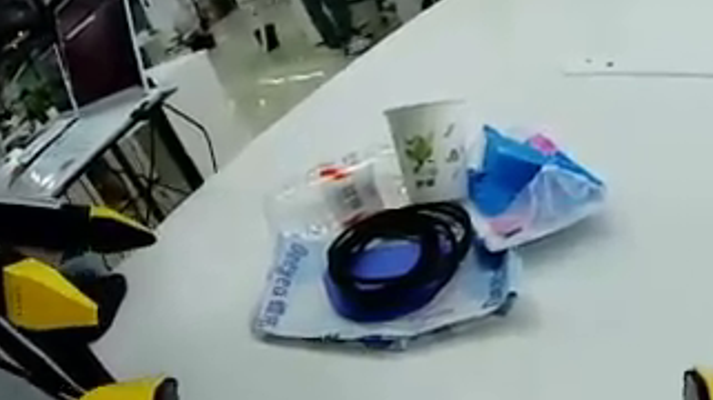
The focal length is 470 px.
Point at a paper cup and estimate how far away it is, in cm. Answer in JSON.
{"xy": [429, 130], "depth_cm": 36.7}
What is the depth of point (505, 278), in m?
0.298
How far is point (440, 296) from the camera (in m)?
0.323
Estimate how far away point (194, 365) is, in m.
0.336
